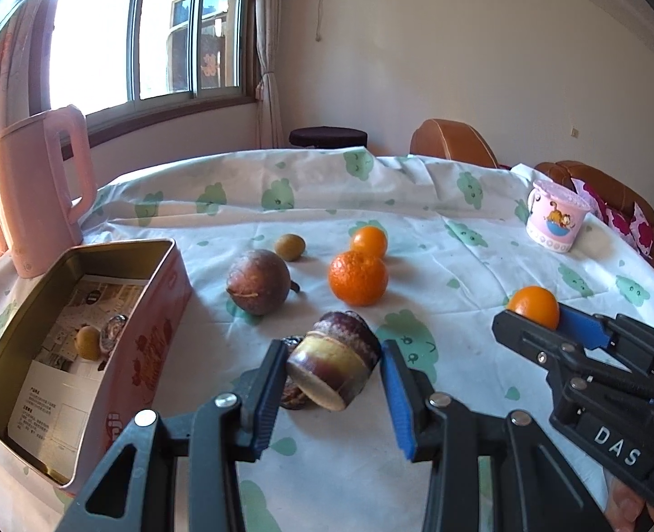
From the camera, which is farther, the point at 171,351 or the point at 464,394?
the point at 171,351

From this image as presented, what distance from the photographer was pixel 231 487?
1.77 inches

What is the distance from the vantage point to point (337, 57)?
1906mm

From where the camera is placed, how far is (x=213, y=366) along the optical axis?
0.535 feet

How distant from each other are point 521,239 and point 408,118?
220.8 cm

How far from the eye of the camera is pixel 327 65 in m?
1.96

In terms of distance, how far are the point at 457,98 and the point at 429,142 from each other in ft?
3.43

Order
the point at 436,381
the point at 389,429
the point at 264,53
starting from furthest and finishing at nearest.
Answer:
the point at 264,53 > the point at 436,381 > the point at 389,429

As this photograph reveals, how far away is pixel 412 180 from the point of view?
0.37 metres

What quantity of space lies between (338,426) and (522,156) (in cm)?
285.5

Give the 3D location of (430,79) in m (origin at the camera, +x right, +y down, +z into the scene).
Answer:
(0.864, -1.609, 1.863)

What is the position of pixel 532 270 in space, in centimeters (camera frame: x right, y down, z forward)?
(24.3, 0.2, 26.3)

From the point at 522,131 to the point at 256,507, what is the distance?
2911 millimetres

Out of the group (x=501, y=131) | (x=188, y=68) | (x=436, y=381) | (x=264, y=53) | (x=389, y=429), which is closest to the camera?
(x=389, y=429)

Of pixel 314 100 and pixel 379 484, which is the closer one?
pixel 379 484

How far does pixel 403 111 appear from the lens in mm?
2081

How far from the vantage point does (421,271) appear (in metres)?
0.25

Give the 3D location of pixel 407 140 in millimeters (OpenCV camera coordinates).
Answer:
(704, -1122, 2211)

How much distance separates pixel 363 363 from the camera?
0.10 meters

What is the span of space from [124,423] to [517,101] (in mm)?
2926

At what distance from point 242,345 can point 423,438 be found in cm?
14.4

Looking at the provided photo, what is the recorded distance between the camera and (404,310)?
0.696 ft

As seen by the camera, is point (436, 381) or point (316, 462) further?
point (436, 381)
